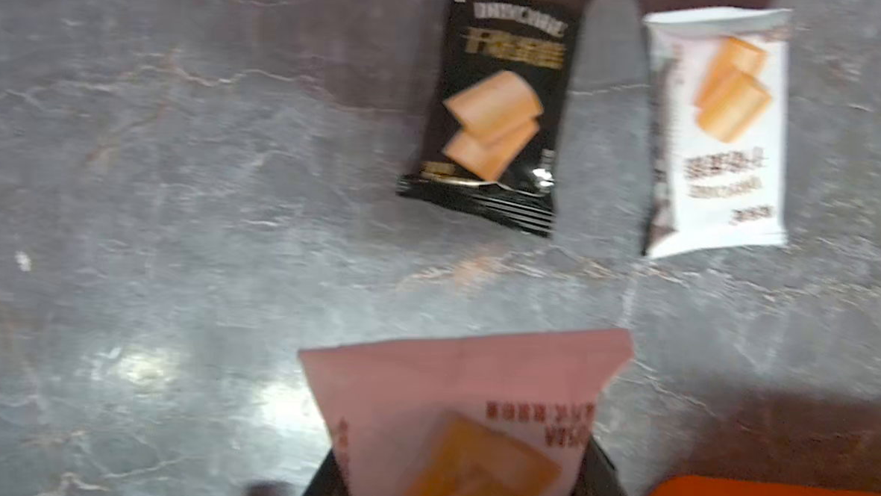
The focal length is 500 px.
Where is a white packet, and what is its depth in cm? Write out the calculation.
Pixel: (718, 49)
Endpoints: (717, 7), (719, 246)
Span in pixels = sqrt((719 - 717)^2 + (246 - 7)^2) = 239 px
Actual span ≈ 7.7 cm
Depth = focal length * actual span / span in pixels = 500 * 7.7 / 239 = 16.1 cm
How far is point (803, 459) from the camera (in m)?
0.220
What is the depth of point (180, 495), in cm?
17.5
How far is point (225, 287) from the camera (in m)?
0.166
